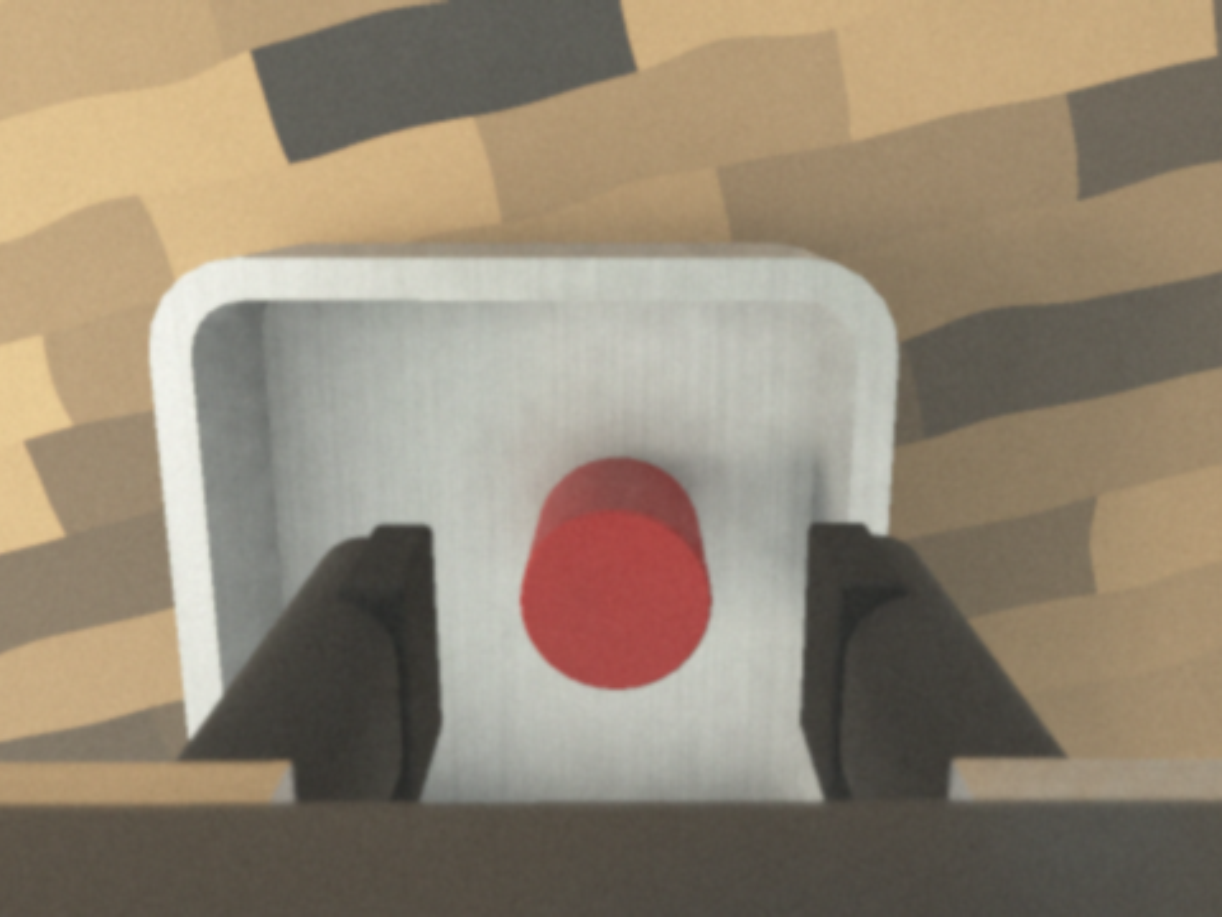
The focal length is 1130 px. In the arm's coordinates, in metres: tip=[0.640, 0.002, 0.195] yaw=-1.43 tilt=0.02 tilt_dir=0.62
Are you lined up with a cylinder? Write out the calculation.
Cylinder: pixel (617, 576)
Spot straight below the gripper: (625, 437)
Error right in the image ~ -0.001 m
Error up in the image ~ -0.015 m
Image right, in the arm's axes = (cos(yaw), sin(yaw)) = (cos(-1.43), sin(-1.43)) = (0.140, -0.990)
Image up, in the arm's axes = (-sin(yaw), cos(yaw)) = (0.990, 0.140)
Move = error right * image right + error up * image up = -0.001 * (0.140, -0.990) + (-0.015) * (0.990, 0.140) = (-0.015, -0.001) m
Goal = tip + move = (0.640, 0.002) + (-0.015, -0.001) = (0.625, 0.001) m
Distance to move = sqrt((-0.015)**2 + (-0.001)**2) = 0.015 m
Lined up (within 0.02 m)? 0.015 < 0.02, so yes
